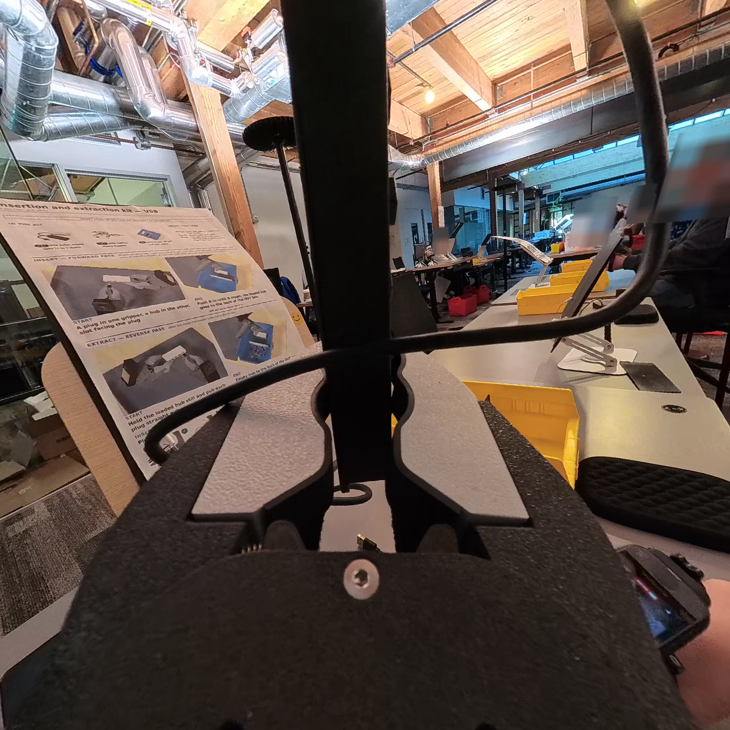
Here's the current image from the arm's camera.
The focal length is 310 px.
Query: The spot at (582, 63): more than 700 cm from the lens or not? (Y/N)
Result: N
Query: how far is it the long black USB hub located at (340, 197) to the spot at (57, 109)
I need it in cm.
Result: It's about 397.2 cm.
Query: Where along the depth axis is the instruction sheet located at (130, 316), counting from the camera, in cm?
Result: About 37.2 cm.
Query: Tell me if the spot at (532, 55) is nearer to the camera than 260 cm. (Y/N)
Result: N
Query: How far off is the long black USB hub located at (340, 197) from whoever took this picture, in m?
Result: Close to 0.074 m.
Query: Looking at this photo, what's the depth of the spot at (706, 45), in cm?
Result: Looks like 364.5 cm.
